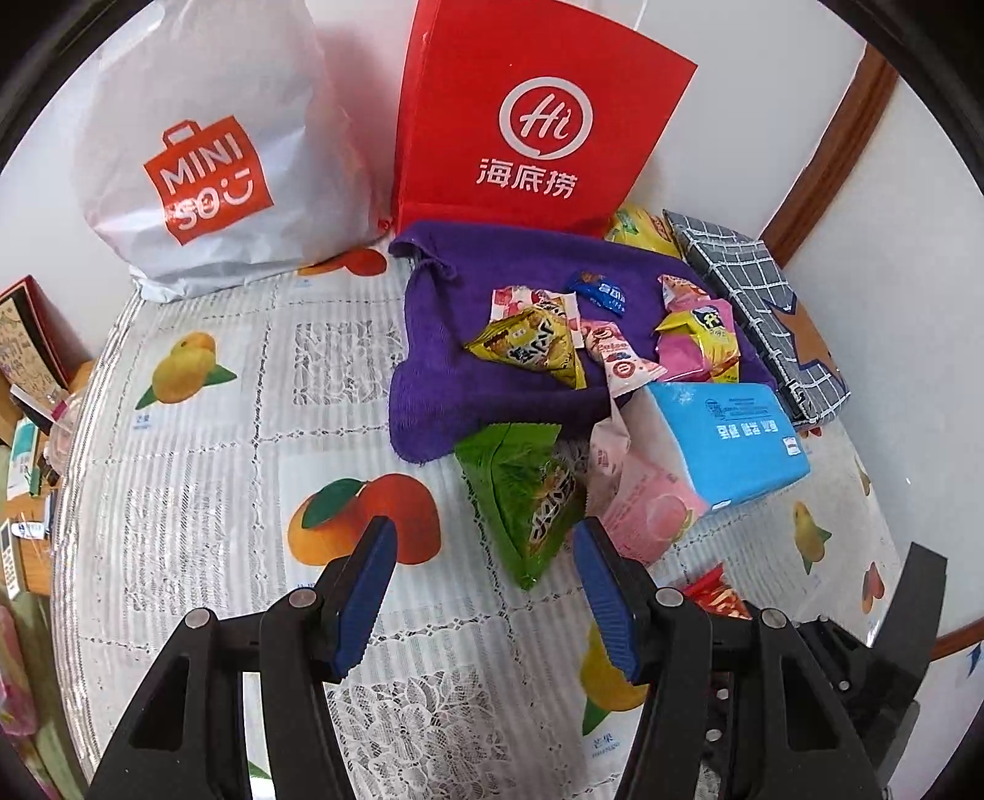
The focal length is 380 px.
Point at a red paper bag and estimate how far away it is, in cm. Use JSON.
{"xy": [529, 124], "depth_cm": 24.4}
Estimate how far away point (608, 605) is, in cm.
8.1
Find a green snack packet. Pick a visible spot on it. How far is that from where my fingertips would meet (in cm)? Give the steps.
Where the fingertips would meet: at (485, 526), depth ≈ 13.1 cm
Green snack packet: at (529, 499), depth ≈ 18.1 cm
Ahead = object depth - fingertip depth = 18.1 - 13.1 = 5.0 cm
Right of the fingertips ≈ 2.1 cm
Down from the fingertips ≈ 0.0 cm
Straight-line distance = sqrt(ahead^2 + right^2 + down^2) = sqrt(5.0^2 + 2.1^2 + 0.0^2) = 5.4 cm
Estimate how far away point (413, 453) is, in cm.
20.9
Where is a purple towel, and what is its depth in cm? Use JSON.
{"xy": [431, 382], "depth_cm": 20.0}
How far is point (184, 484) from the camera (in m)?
0.169
